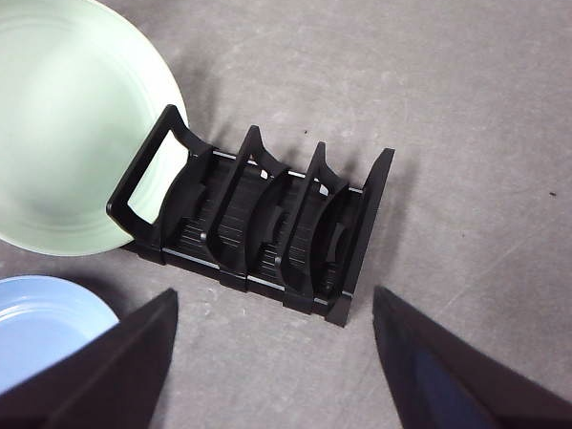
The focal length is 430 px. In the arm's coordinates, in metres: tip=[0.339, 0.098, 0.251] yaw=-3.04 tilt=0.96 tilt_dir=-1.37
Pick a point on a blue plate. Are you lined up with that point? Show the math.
Blue plate: pixel (23, 323)
Spot straight below the gripper: (311, 412)
Offset right in the image ~ -0.225 m
Offset up in the image ~ 0.061 m
Image right, in the arm's axes = (cos(yaw), sin(yaw)) = (cos(-3.04), sin(-3.04)) = (-0.995, -0.101)
Image up, in the arm's axes = (-sin(yaw), cos(yaw)) = (0.101, -0.995)
Move = offset right * image right + offset up * image up = -0.225 * (-0.995, -0.101) + 0.061 * (0.101, -0.995) = (0.230, -0.038) m
Goal = tip + move = (0.339, 0.098) + (0.230, -0.038) = (0.569, 0.060) m
Length of the move = sqrt(0.230**2 + (-0.038)**2) = 0.233 m
Lined up (within 0.02 m)? 0.233 >= 0.02, so no
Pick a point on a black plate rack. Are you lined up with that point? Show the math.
Black plate rack: pixel (278, 219)
Spot straight below the gripper: (311, 412)
Offset right in the image ~ -0.021 m
Offset up in the image ~ 0.143 m
Image right, in the arm's axes = (cos(yaw), sin(yaw)) = (cos(-3.04), sin(-3.04)) = (-0.995, -0.101)
Image up, in the arm's axes = (-sin(yaw), cos(yaw)) = (0.101, -0.995)
Move = offset right * image right + offset up * image up = -0.021 * (-0.995, -0.101) + 0.143 * (0.101, -0.995) = (0.035, -0.140) m
Goal = tip + move = (0.339, 0.098) + (0.035, -0.140) = (0.374, -0.042) m
Length of the move = sqrt(0.035**2 + (-0.140)**2) = 0.144 m
Lined up (within 0.02 m)? 0.144 >= 0.02, so no
